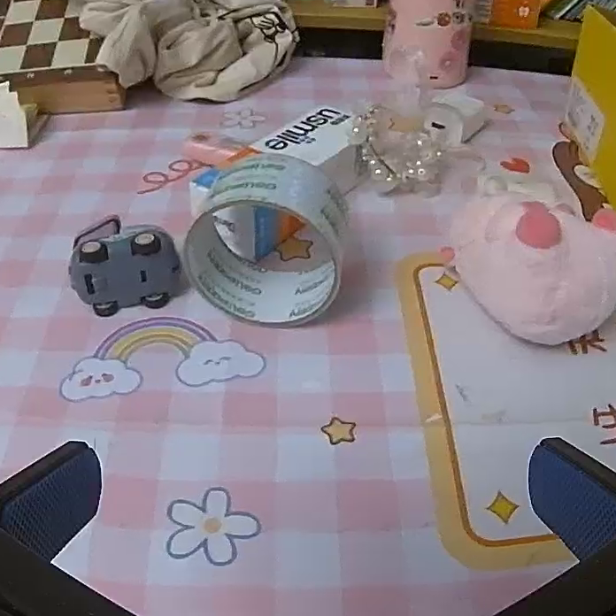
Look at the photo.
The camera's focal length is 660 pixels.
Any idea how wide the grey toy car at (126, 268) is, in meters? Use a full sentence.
Width-wise, the grey toy car at (126, 268) comes in at 0.06 m.
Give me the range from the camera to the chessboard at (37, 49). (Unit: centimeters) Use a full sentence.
From where the picture was taken, the chessboard at (37, 49) is about 53 cm away.
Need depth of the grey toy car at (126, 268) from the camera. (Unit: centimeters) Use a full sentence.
The camera is separated from the grey toy car at (126, 268) by 35 cm.
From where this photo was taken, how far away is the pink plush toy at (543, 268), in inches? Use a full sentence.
The pink plush toy at (543, 268) lies at roughly 12 in from the camera.
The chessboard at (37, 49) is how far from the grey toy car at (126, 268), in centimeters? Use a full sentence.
Measured in 3D, the distance from the grey toy car at (126, 268) to the chessboard at (37, 49) is 31 cm.
